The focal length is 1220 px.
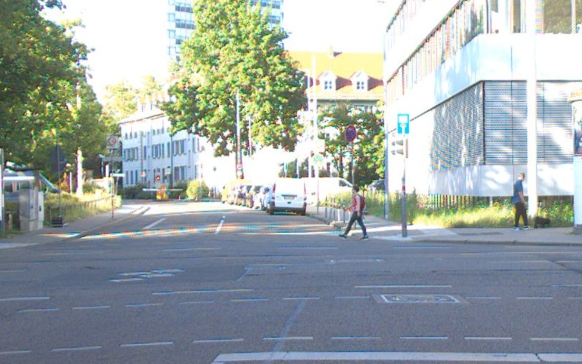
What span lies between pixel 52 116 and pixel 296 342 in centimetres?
4303

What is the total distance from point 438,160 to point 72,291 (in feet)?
142

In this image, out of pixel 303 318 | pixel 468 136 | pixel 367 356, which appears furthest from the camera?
pixel 468 136

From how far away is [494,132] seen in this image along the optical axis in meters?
46.6

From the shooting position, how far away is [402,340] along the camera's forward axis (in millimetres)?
12299

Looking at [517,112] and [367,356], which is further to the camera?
[517,112]

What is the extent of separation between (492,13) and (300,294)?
35615 millimetres

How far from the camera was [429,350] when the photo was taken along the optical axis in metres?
11.6

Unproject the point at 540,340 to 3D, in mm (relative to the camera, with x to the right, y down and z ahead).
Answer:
(2546, 1553, 12283)

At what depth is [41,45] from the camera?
4388 cm

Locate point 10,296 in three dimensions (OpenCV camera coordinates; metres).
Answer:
(-4.14, 1.63, 18.87)

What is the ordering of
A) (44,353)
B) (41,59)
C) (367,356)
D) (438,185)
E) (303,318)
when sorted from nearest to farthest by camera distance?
(367,356) → (44,353) → (303,318) → (41,59) → (438,185)

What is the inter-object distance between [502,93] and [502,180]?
3234 millimetres

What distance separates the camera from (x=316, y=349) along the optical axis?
1166cm

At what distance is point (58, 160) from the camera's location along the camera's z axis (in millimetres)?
51620

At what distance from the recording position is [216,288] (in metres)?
19.0

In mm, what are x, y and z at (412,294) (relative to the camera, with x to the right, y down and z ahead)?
(1704, 1504, 17115)

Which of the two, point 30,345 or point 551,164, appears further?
point 551,164

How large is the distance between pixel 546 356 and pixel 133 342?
4.36 meters

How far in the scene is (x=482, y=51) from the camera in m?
46.4

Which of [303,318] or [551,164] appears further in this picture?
[551,164]

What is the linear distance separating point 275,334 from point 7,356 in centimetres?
267

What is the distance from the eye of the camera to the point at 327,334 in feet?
42.4
